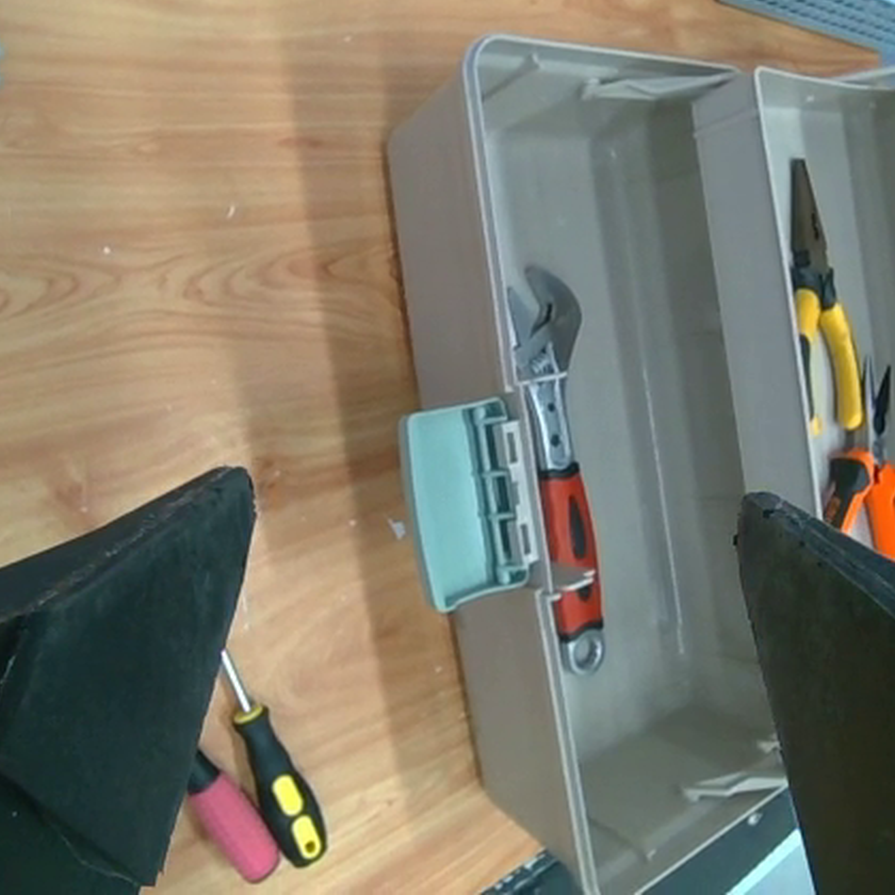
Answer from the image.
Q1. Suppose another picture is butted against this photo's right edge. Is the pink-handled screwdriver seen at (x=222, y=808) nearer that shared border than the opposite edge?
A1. no

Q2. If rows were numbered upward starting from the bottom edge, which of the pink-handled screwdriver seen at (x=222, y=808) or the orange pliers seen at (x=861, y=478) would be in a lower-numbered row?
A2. the pink-handled screwdriver

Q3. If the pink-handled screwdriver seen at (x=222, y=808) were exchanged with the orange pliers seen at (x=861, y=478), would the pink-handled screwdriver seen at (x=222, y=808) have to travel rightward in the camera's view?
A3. yes

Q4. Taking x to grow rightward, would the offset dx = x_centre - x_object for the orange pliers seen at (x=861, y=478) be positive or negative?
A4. negative

